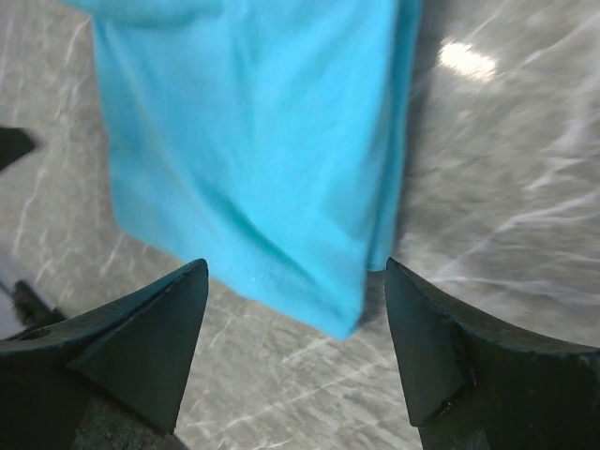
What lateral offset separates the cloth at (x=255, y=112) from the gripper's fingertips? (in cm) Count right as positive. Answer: -2.5
